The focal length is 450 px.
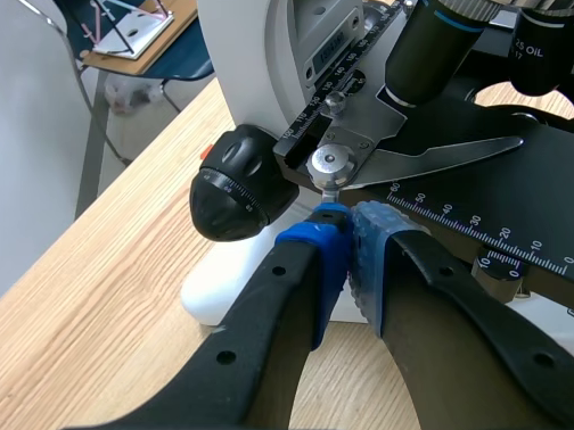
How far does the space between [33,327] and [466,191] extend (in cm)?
38.1

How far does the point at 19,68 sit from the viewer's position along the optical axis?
4.085ft

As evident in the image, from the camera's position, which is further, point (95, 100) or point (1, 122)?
point (95, 100)

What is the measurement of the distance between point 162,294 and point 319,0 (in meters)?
0.27

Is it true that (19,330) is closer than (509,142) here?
No

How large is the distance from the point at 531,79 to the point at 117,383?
335 mm

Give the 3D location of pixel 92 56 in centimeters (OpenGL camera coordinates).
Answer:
(-46.9, 38.5, -111.6)

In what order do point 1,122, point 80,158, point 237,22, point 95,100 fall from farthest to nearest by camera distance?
point 95,100 → point 80,158 → point 1,122 → point 237,22

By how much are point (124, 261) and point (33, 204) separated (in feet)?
3.31

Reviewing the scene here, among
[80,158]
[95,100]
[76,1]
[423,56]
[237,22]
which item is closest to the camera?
[423,56]

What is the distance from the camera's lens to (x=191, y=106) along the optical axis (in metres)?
0.49

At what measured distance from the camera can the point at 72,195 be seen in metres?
1.38

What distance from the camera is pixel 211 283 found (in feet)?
1.01

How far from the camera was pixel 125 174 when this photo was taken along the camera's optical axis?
18.00 inches

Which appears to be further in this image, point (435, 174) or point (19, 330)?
point (19, 330)

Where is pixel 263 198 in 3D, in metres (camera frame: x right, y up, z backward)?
(-0.012, 0.008, -0.231)

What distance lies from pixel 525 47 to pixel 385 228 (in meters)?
0.09

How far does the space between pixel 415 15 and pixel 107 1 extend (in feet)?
4.08

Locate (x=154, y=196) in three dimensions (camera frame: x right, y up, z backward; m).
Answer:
(-0.125, 0.018, -0.433)

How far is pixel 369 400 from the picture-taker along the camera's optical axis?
290 millimetres

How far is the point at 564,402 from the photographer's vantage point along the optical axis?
56mm

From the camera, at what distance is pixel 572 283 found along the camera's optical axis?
0.406 feet

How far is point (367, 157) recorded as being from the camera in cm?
16.0
